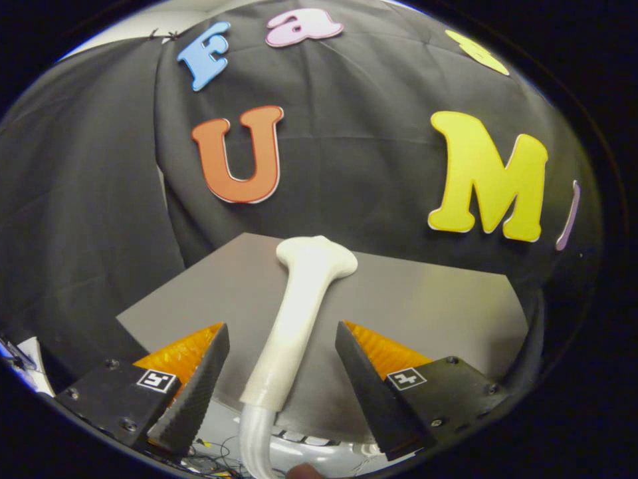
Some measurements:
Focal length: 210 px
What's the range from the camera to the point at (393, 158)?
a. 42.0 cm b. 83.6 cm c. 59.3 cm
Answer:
a.
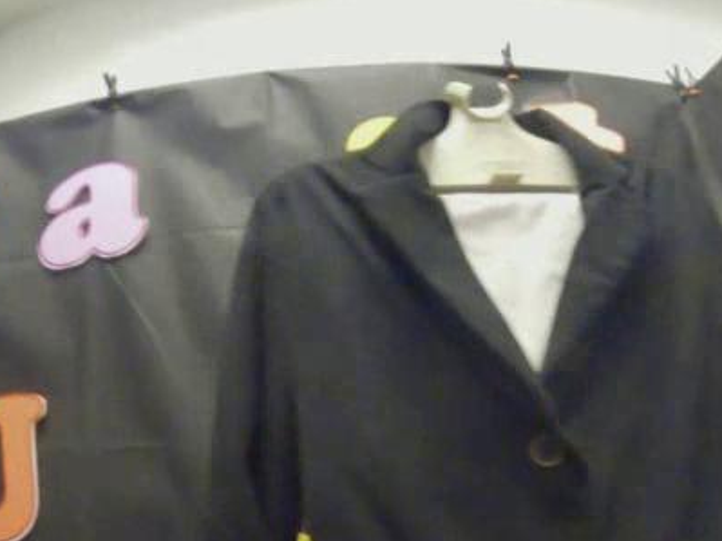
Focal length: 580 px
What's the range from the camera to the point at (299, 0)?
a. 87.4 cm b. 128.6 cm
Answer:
b.
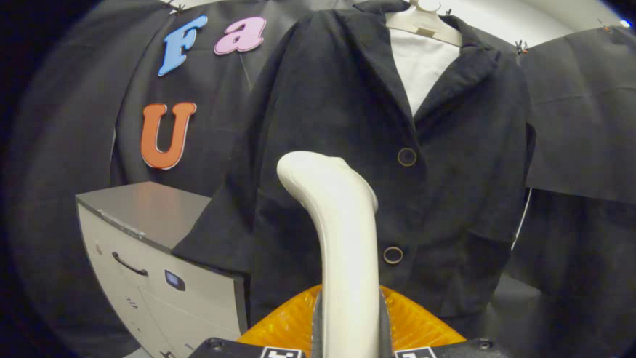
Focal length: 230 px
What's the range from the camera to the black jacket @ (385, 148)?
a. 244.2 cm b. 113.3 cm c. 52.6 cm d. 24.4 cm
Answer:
d.
